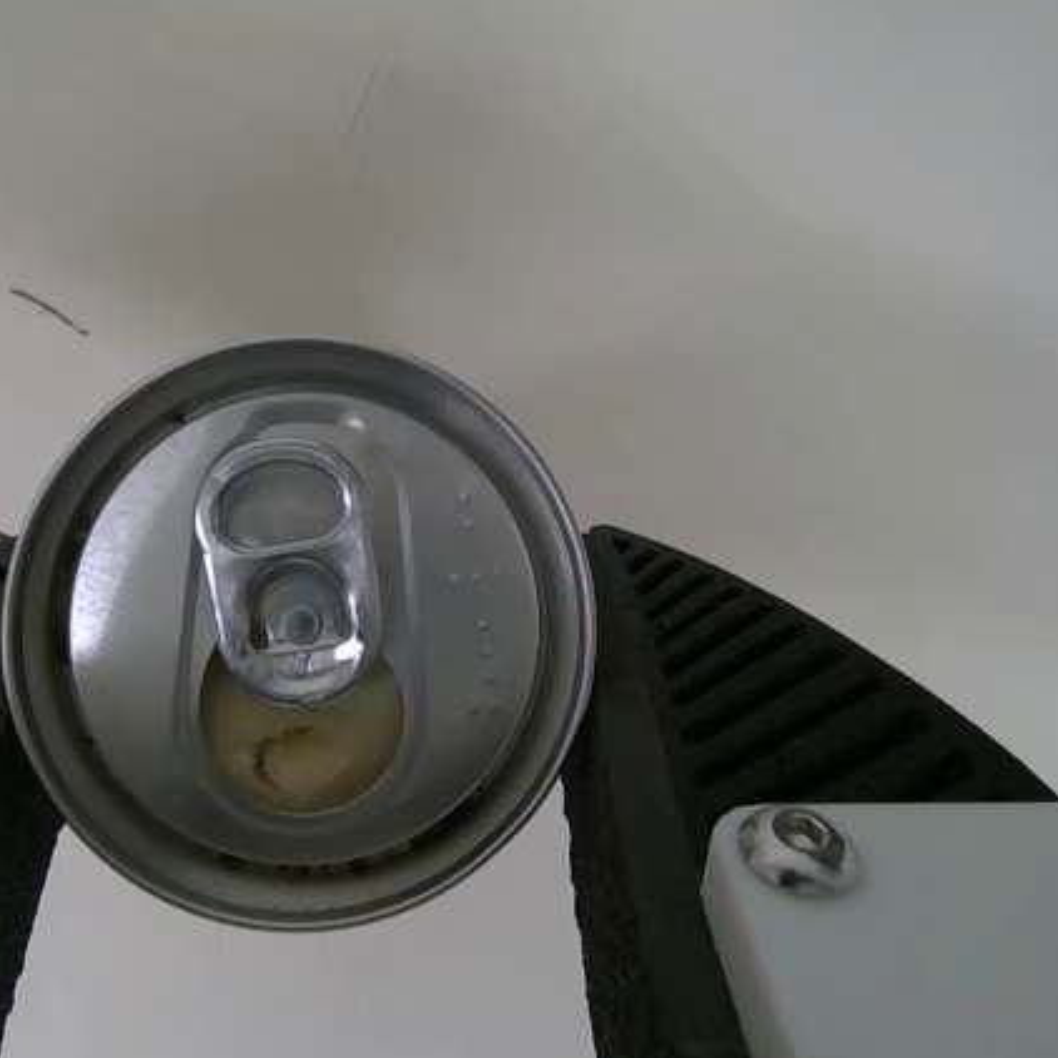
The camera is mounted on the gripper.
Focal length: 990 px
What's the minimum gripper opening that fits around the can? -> 5.3 centimeters
